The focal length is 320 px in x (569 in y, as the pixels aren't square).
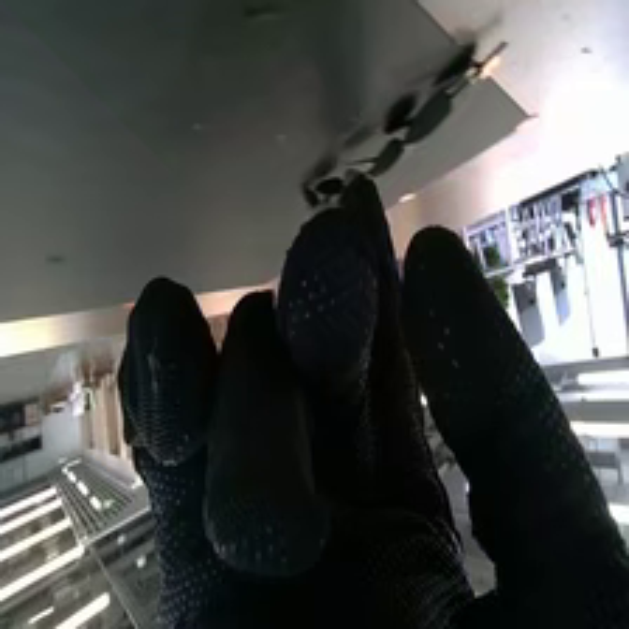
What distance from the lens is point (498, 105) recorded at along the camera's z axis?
17.2cm

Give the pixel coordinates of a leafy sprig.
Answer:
(425, 119)
